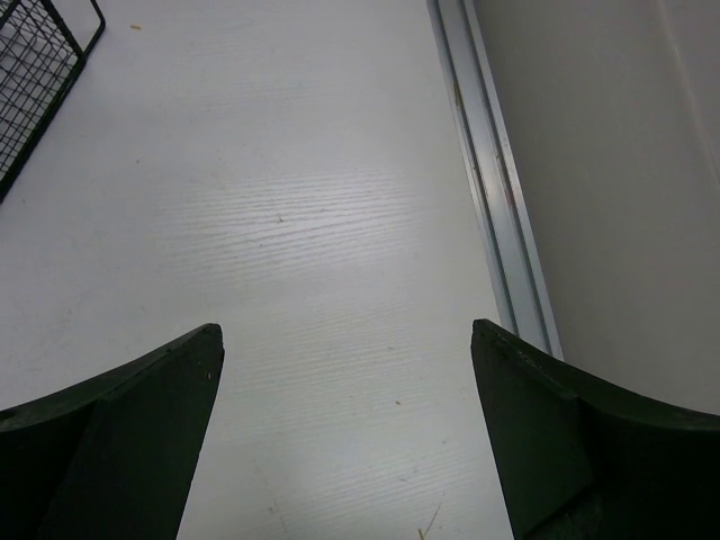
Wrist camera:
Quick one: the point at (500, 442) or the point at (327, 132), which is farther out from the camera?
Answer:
Looks like the point at (327, 132).
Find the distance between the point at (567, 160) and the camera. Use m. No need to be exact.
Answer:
The depth is 0.40 meters.
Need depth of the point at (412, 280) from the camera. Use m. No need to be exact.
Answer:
Approximately 0.39 meters.
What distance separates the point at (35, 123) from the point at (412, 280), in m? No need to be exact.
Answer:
I'd say 0.33 meters.
